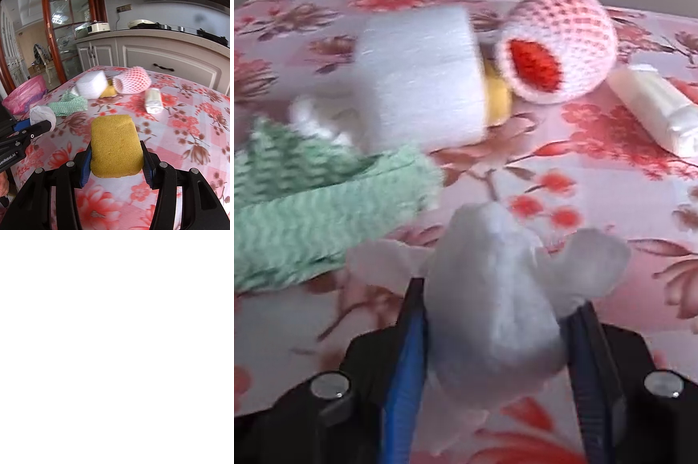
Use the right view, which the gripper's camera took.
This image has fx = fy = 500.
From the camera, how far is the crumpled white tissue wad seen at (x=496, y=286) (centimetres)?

I'd estimate 10.0 cm.

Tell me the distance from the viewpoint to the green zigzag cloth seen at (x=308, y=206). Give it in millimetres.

I'd estimate 199 mm.

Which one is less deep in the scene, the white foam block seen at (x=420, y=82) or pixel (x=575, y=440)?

Pixel (x=575, y=440) is in front.

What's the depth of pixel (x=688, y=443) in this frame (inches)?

2.6 in from the camera.

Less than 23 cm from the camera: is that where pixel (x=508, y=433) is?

yep

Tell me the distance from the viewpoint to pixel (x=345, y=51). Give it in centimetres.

It's 38.8 cm away.

